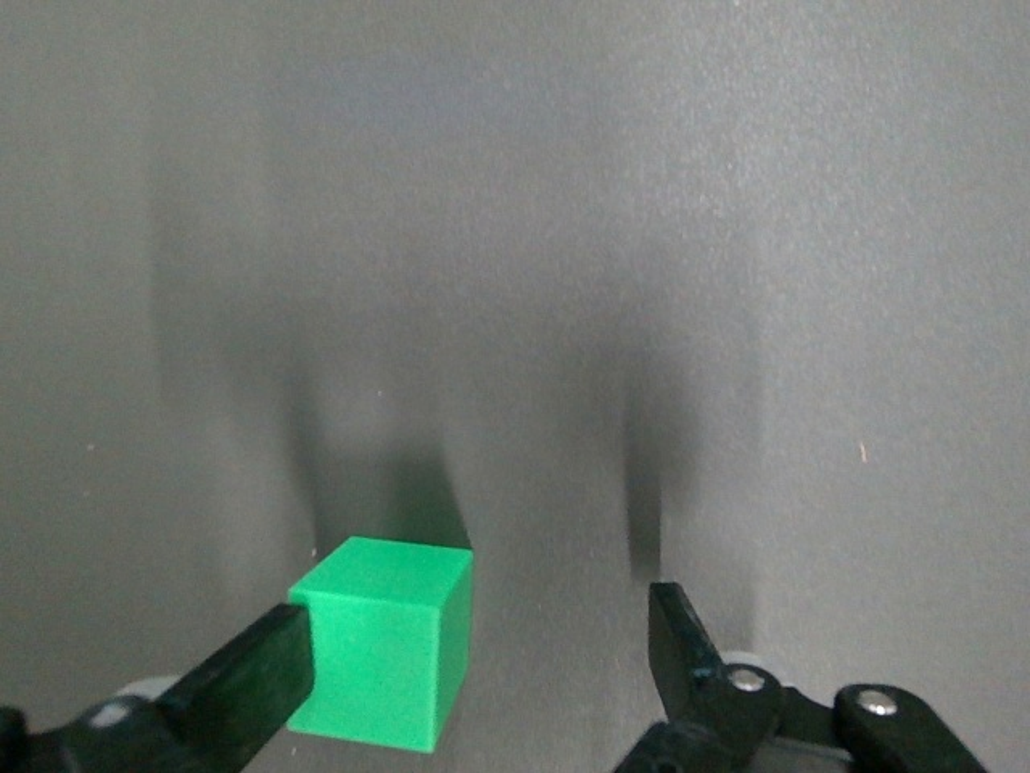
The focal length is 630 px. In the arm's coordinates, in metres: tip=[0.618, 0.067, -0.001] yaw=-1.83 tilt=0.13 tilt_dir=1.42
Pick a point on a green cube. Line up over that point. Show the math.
Green cube: pixel (387, 641)
Where the gripper would land: (480, 629)
Error right in the picture ≈ -0.015 m
Error up in the picture ≈ 0.010 m
Picture right, in the arm's axes = (cos(yaw), sin(yaw)) = (cos(-1.83), sin(-1.83)) = (-0.256, -0.967)
Picture up, in the arm's axes = (-sin(yaw), cos(yaw)) = (0.967, -0.256)
Move = error right × picture right + error up × picture up = -0.015 × (-0.256, -0.967) + 0.010 × (0.967, -0.256) = (0.014, 0.012) m
Target = tip + move = (0.618, 0.067) + (0.014, 0.012) = (0.632, 0.079) m
Distance to move = √(0.014² + 0.012²) = 0.018 m
Lined up to begin with (within 0.02 m)? 0.018 < 0.02, so yes
